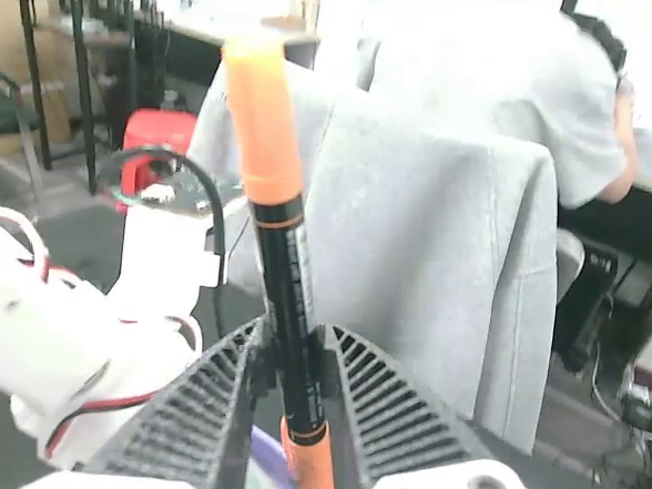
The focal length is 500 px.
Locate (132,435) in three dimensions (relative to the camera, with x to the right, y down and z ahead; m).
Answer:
(-0.034, 0.033, 0.088)

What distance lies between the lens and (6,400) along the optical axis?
43.7 centimetres

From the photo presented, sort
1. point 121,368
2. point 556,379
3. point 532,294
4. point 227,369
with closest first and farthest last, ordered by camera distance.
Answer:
point 227,369 → point 121,368 → point 532,294 → point 556,379

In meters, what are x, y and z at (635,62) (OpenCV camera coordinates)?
(0.998, -0.586, 1.623)

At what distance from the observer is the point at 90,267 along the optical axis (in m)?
0.60

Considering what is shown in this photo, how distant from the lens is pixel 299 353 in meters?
0.12

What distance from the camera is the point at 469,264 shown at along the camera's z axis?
569 mm

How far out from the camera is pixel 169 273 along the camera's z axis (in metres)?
0.18

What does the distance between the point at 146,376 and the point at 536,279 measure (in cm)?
50.2

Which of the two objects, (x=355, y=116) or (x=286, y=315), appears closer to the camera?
(x=286, y=315)

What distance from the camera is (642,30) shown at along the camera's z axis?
1.58 meters

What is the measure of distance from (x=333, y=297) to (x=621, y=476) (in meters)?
0.98

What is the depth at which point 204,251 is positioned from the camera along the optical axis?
17.7cm

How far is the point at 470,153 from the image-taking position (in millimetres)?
532

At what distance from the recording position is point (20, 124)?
1644mm

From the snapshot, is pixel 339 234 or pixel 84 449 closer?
pixel 84 449

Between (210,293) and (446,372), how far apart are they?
298mm

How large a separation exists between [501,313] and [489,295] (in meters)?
0.03

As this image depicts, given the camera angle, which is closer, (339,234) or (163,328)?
(163,328)

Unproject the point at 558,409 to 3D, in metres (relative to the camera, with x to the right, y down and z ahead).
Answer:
(0.664, 0.472, 1.441)

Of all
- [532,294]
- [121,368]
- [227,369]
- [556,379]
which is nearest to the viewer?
[227,369]

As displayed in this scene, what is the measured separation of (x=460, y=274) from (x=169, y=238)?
451 millimetres

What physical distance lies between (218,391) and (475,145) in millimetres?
484
